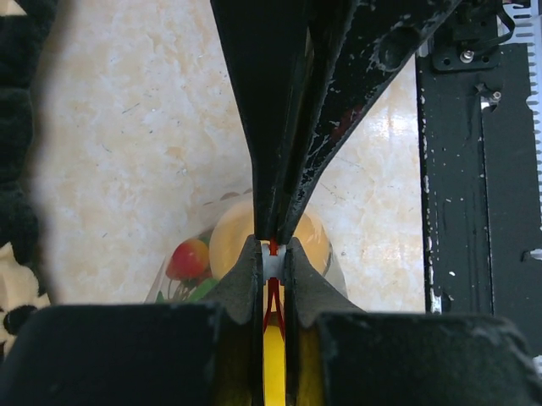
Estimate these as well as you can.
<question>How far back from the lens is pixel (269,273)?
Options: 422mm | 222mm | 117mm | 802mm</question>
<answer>117mm</answer>
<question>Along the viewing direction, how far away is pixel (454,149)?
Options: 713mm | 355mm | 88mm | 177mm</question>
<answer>355mm</answer>
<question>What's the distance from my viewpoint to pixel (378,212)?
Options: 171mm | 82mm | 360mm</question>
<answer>360mm</answer>
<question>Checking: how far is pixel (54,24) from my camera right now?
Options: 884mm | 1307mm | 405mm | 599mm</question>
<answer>405mm</answer>
